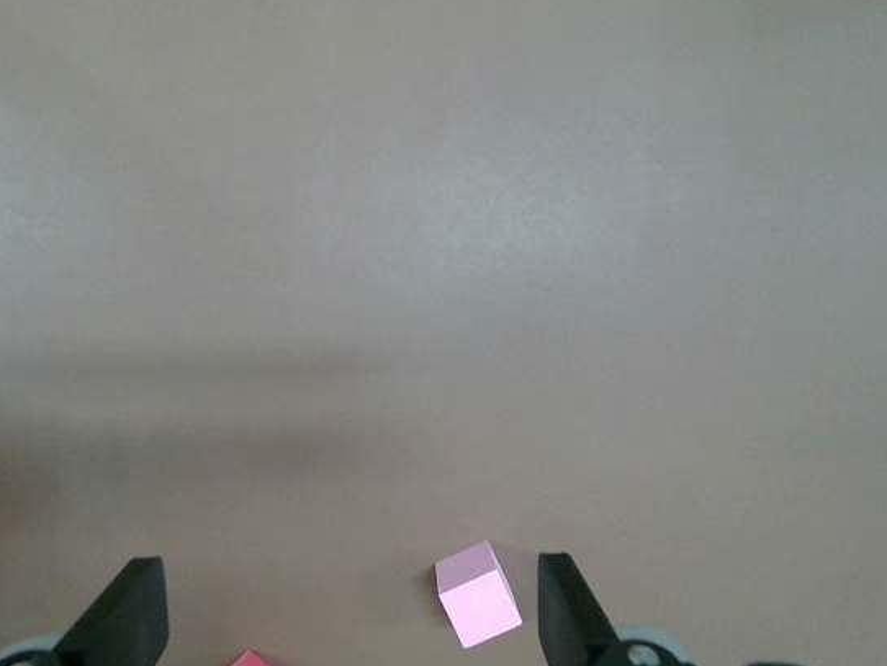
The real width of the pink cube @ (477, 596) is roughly 61 millimetres.
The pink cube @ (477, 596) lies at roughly 586 millimetres from the camera.
